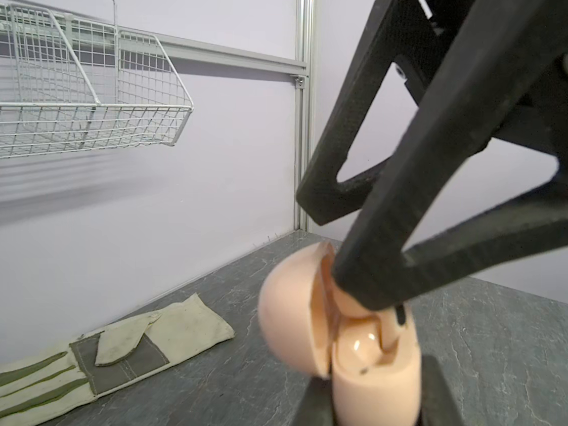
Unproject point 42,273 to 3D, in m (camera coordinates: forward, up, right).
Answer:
(0.552, -0.071, -0.306)

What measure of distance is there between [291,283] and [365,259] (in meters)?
0.02

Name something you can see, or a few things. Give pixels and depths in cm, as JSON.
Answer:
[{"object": "open pink charging case", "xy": [370, 422], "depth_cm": 7.0}]

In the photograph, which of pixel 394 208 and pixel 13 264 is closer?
pixel 394 208

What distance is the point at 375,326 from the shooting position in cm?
8.1

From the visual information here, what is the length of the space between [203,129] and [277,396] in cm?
46.2

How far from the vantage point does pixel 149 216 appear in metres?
0.65

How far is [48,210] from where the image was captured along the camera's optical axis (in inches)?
21.47

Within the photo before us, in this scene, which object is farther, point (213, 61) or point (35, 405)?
point (213, 61)

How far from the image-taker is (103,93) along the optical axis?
0.54m

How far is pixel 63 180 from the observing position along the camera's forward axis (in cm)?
55.2

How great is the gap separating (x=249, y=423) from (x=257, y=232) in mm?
484

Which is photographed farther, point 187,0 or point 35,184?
point 187,0

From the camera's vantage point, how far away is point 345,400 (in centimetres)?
7.3

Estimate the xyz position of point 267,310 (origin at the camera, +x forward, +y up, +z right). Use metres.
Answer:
(0.083, -0.020, -0.003)

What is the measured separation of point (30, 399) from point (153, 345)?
11.9cm

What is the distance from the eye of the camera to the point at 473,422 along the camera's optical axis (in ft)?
1.19

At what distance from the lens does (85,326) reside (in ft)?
1.97
